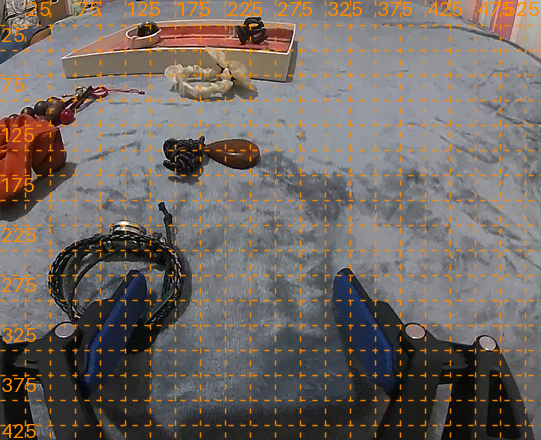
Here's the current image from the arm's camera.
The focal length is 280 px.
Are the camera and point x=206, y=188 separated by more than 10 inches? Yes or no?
No.

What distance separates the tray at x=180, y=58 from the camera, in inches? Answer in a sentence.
The tray at x=180, y=58 sits about 11.2 inches away.

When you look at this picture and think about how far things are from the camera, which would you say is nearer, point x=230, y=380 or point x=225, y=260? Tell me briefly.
Point x=230, y=380.

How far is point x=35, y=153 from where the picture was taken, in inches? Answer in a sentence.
The camera is 5.2 inches from point x=35, y=153.

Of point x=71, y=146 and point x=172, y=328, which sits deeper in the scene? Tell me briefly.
Point x=71, y=146, I'd say.

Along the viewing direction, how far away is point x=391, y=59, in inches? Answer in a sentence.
That's 17.0 inches.

